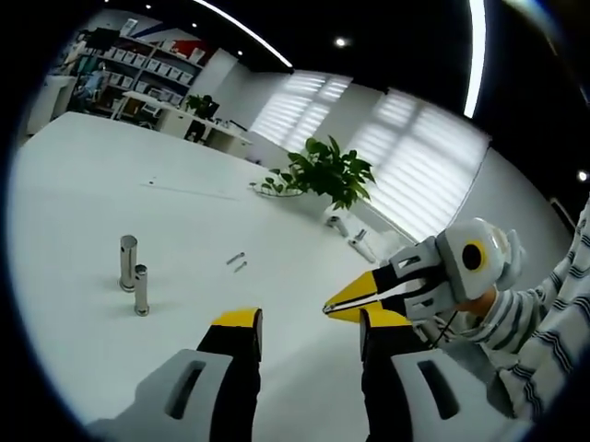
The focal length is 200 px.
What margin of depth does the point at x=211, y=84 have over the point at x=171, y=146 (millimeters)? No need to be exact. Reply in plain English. Roughly 2727 mm.
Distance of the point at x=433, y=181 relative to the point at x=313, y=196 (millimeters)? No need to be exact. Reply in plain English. I get 1956 mm.
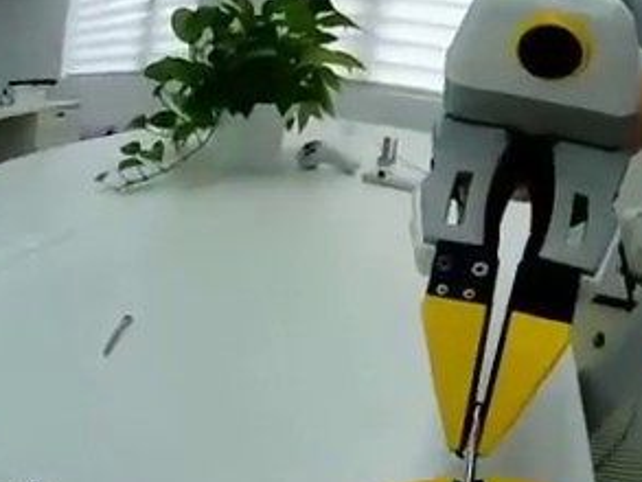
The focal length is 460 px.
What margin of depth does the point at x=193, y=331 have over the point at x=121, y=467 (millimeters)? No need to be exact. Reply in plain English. Roughly 133 mm.
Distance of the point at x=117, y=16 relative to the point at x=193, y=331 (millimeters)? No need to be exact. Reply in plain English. I get 3623 mm.
